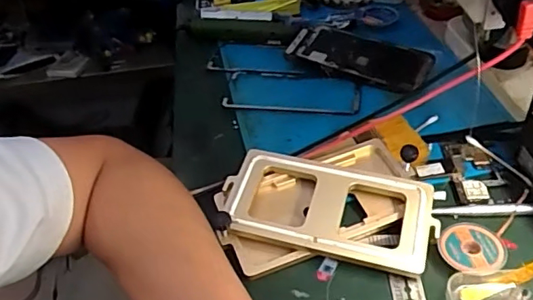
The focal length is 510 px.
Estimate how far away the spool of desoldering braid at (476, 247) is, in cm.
37.2
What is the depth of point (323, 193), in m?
0.39
